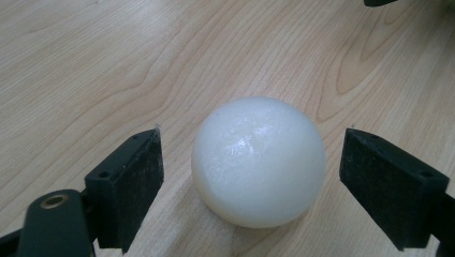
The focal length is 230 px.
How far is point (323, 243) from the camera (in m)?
0.12
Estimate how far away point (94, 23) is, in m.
0.19
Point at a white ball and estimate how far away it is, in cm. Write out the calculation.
Location: (258, 157)
Opposite edges: (191, 162), (324, 162)
Size in the image = 324 - 191 = 133 px
Real size ≈ 6.2 cm
Depth = focal length × real size / size in the image = 230 × 6.2 / 133 = 10.7 cm
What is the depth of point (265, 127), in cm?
11.1
